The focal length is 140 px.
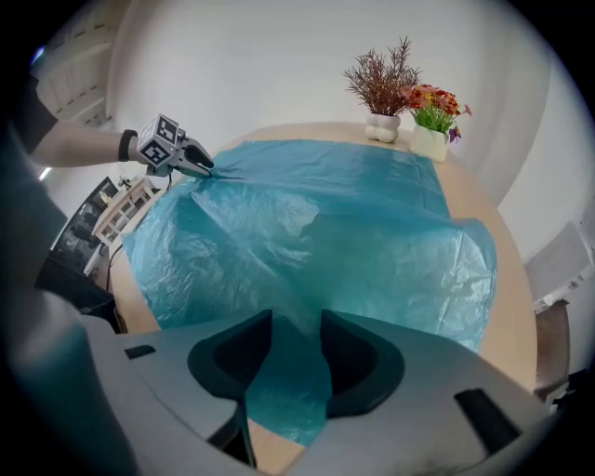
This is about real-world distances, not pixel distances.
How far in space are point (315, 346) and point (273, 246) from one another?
0.109 m

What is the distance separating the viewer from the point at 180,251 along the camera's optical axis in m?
0.180

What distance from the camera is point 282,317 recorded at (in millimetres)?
112

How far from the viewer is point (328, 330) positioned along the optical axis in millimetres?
84

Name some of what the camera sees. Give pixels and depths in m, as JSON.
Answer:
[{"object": "bag", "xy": [326, 232], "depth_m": 0.161}]

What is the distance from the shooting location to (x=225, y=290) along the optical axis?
0.135 metres

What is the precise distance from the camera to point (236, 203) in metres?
0.229

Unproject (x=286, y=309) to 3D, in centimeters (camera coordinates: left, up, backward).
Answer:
(1.1, -6.1, -11.6)

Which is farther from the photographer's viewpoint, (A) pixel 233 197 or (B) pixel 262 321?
(A) pixel 233 197

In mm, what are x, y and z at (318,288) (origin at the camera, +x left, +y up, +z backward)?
(-17, -45, -123)

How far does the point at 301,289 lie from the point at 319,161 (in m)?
0.278

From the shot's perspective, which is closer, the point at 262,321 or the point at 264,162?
the point at 262,321

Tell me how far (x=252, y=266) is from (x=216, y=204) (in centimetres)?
16.8

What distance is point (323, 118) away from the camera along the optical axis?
62.0 cm

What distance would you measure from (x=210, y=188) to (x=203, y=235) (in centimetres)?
16.5

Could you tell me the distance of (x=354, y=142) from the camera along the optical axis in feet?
1.164

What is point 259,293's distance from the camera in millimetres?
129

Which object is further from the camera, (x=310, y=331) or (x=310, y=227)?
(x=310, y=227)
